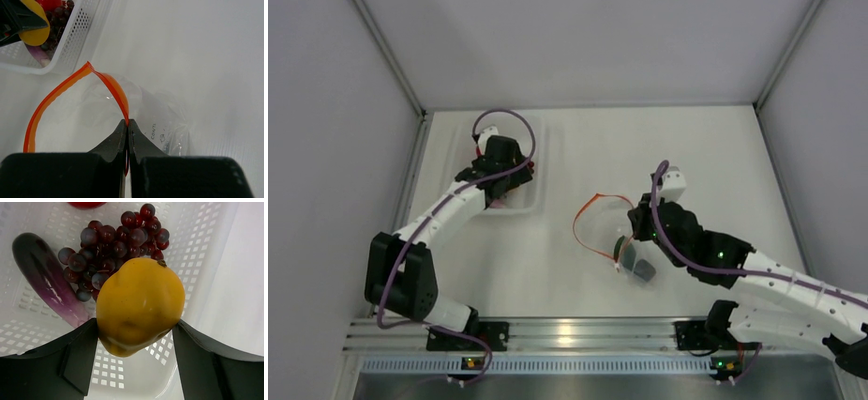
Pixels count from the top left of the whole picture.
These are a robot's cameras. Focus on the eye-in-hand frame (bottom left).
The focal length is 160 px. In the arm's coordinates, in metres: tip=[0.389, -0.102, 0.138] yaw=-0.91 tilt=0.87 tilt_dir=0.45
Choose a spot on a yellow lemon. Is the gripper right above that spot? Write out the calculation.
Yellow lemon: pixel (140, 301)
Where the gripper would land: (135, 321)
Offset right in the picture ≈ -0.007 m (measured in the arm's xy plane; from this camera angle, the point appears right of the landing spot)
Offset up in the picture ≈ 0.021 m
Picture right, in the arm's axes = (cos(yaw), sin(yaw)) = (cos(-0.91), sin(-0.91)) = (0.614, -0.790)
Picture up, in the arm's axes = (-sin(yaw), cos(yaw)) = (0.790, 0.614)
Move = offset right × picture right + offset up × picture up = -0.007 × (0.614, -0.790) + 0.021 × (0.790, 0.614) = (0.012, 0.018) m
Goal = tip + move = (0.389, -0.102) + (0.012, 0.018) = (0.401, -0.084) m
Length of the move = √(0.012² + 0.018²) = 0.022 m
Lined up (within 0.02 m)? 0.022 ≥ 0.02, so no
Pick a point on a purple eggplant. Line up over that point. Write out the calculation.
Purple eggplant: pixel (45, 276)
Where the gripper would land: (135, 321)
Offset right in the picture ≈ -0.097 m
Offset up in the picture ≈ 0.050 m
Picture right, in the arm's axes = (cos(yaw), sin(yaw)) = (cos(-0.91), sin(-0.91)) = (0.614, -0.790)
Picture up, in the arm's axes = (-sin(yaw), cos(yaw)) = (0.790, 0.614)
Move = offset right × picture right + offset up × picture up = -0.097 × (0.614, -0.790) + 0.050 × (0.790, 0.614) = (-0.020, 0.107) m
Goal = tip + move = (0.389, -0.102) + (-0.020, 0.107) = (0.369, 0.005) m
Length of the move = √((-0.020)² + 0.107²) = 0.109 m
Lined up to begin with (within 0.02 m)? 0.109 ≥ 0.02, so no
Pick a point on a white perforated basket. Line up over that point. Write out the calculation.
White perforated basket: pixel (198, 227)
Where the gripper would land: (135, 321)
Offset right in the picture ≈ 0.095 m
Offset up in the picture ≈ 0.115 m
Picture right, in the arm's axes = (cos(yaw), sin(yaw)) = (cos(-0.91), sin(-0.91)) = (0.614, -0.790)
Picture up, in the arm's axes = (-sin(yaw), cos(yaw)) = (0.790, 0.614)
Move = offset right × picture right + offset up × picture up = 0.095 × (0.614, -0.790) + 0.115 × (0.790, 0.614) = (0.149, -0.004) m
Goal = tip + move = (0.389, -0.102) + (0.149, -0.004) = (0.538, -0.106) m
Length of the move = √(0.149² + (-0.004)²) = 0.149 m
Lined up to begin with (within 0.02 m)? 0.149 ≥ 0.02, so no
